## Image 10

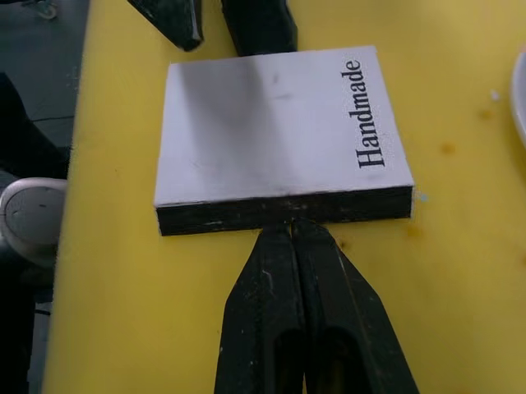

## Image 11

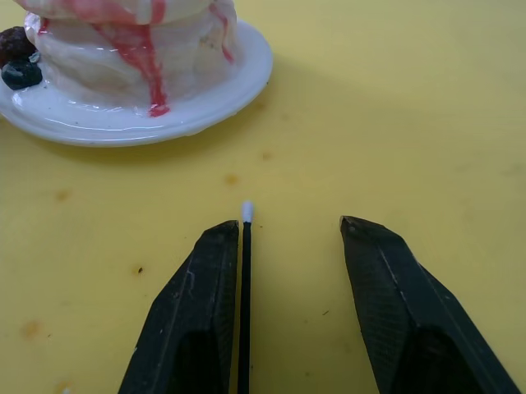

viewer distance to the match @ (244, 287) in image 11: 3.6 in
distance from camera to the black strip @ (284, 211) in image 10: 4.1 in
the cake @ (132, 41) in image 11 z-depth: 4.2 in
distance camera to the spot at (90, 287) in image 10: 4.2 in
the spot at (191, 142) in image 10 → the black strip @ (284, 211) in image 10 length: 1.7 in
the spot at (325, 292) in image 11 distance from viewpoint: 3.7 in
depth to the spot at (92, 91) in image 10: 5.7 in
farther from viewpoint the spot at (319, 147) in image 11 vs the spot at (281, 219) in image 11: the spot at (319, 147) in image 11
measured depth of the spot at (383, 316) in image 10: 2.5 in
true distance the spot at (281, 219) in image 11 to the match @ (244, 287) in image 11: 1.1 in
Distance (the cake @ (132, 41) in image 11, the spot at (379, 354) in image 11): 4.6 in
